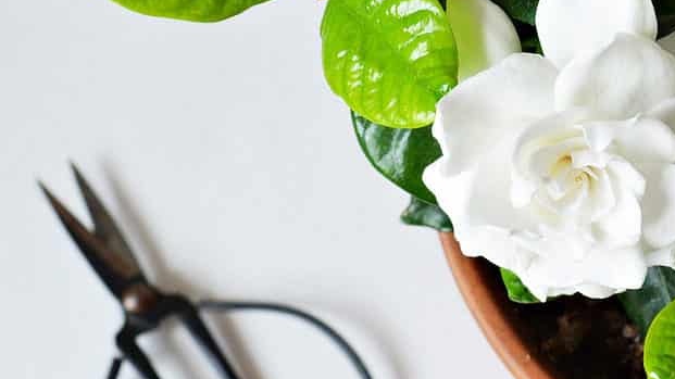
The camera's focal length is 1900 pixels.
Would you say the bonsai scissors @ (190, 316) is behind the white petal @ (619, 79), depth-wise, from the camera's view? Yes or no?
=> Yes.
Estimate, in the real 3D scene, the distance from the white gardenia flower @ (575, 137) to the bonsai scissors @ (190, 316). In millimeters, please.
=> 337 millimeters.
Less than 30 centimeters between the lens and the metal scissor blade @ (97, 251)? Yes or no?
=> No.
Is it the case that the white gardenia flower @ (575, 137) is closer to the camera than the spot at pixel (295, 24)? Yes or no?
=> Yes.
